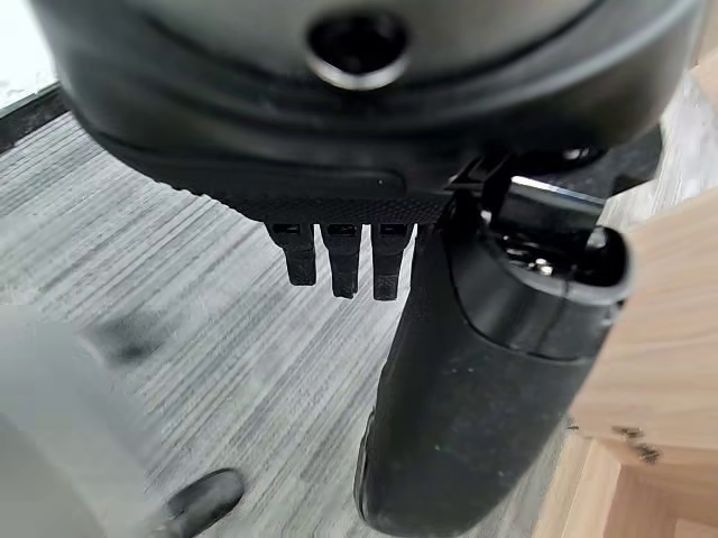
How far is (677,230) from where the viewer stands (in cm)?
47.0

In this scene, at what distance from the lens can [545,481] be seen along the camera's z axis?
75.4cm

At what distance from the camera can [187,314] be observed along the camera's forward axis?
0.557 meters

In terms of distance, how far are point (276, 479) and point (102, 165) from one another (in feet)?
1.885

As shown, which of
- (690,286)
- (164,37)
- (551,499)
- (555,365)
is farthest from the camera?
(551,499)

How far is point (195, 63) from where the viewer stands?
0.143 ft

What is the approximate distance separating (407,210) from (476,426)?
50 mm

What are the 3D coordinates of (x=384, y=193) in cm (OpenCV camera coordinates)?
(0.2, -1.6, 6.3)

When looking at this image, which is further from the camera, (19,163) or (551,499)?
(551,499)

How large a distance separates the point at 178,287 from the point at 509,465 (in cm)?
59.5

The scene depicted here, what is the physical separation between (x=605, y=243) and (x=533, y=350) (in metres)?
0.023

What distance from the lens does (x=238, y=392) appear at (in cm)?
56.5

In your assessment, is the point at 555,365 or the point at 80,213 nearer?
the point at 555,365

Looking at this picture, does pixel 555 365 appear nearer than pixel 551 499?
Yes

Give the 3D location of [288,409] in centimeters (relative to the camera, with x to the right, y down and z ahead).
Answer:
(-14.7, 22.0, 58.9)

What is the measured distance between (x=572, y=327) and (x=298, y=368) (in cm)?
59.2

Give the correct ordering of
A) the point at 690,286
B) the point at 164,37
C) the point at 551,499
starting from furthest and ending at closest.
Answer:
the point at 551,499 > the point at 690,286 > the point at 164,37

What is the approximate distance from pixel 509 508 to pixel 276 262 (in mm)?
686

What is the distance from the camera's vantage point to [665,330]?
544 millimetres

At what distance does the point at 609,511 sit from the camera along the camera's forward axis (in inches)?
26.65

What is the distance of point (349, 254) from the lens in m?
0.147

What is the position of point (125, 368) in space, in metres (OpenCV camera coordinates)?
(-0.370, 0.130, 0.512)

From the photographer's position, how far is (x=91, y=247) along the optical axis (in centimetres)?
52.2
